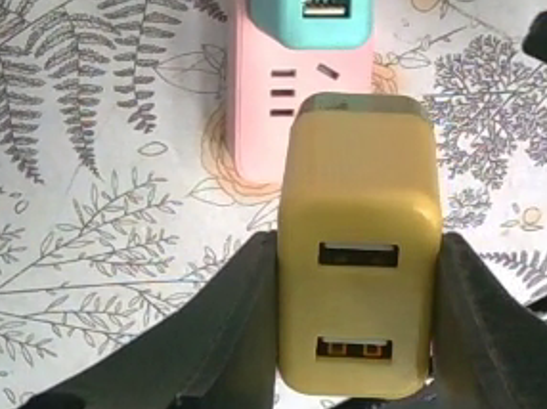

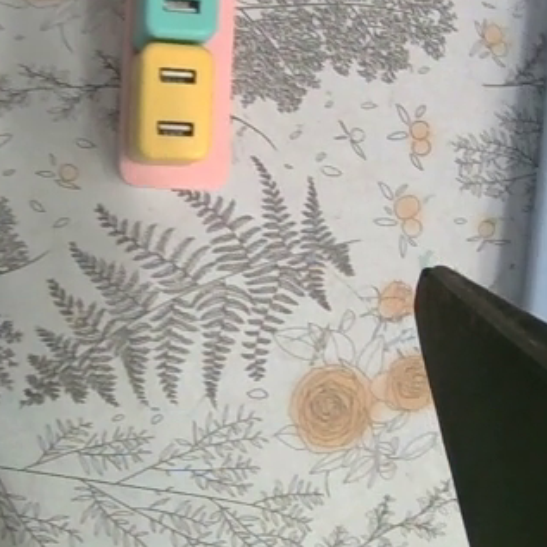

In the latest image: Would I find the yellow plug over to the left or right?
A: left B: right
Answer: A
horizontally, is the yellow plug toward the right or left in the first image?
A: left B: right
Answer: B
